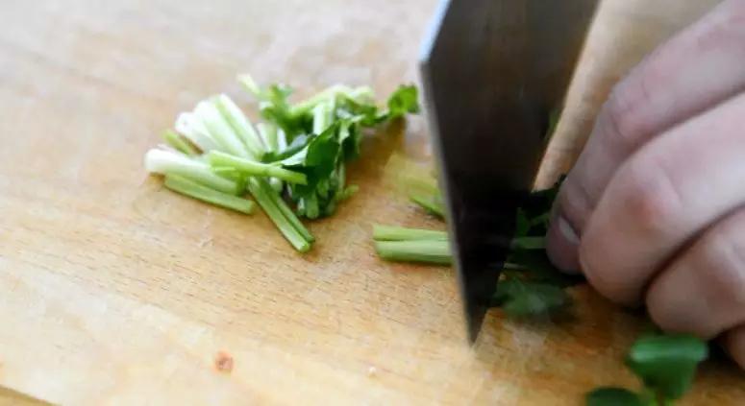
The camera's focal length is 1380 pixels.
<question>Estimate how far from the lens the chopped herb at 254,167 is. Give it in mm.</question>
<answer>Approximately 356 millimetres.</answer>
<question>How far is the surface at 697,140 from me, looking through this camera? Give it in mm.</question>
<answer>Approximately 296 millimetres.</answer>
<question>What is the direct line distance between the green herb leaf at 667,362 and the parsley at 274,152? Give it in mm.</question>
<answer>Approximately 120 millimetres.</answer>
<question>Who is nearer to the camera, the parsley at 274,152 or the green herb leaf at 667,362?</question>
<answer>The green herb leaf.</answer>
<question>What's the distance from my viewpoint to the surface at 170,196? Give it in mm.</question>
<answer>Approximately 363 millimetres.</answer>
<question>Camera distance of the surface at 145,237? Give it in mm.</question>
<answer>Approximately 353 millimetres.</answer>
